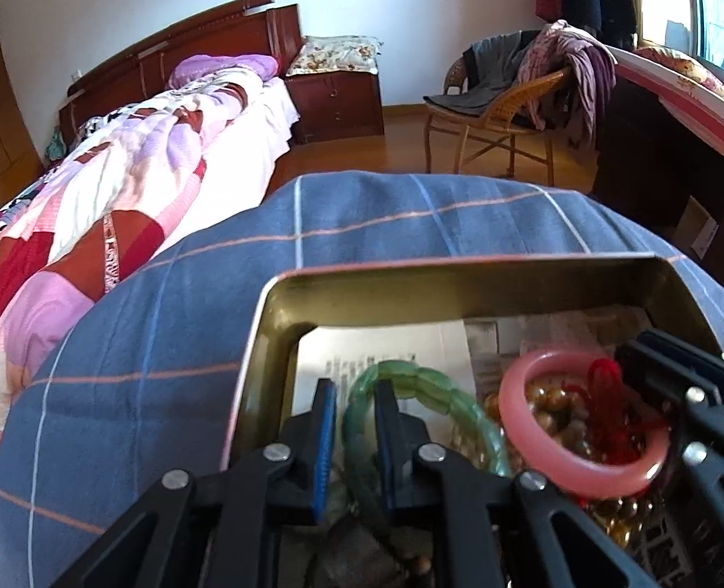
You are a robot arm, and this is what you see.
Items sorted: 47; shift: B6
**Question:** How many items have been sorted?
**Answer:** 47 items

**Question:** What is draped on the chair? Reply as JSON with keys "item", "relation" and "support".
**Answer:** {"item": "clothes", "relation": "on", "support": "chair"}

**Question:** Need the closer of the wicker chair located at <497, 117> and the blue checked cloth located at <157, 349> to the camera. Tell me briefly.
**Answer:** It looks like the blue checked cloth is nearer.

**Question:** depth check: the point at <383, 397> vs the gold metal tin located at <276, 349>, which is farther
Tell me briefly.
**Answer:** That's the gold metal tin located at <276, 349>.

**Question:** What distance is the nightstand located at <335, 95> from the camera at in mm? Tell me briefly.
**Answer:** It's roughly 1631 millimeters from the lens.

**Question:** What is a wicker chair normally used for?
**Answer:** It is used for sitting on.

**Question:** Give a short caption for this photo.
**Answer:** Gripper over jewelry in a bedroom

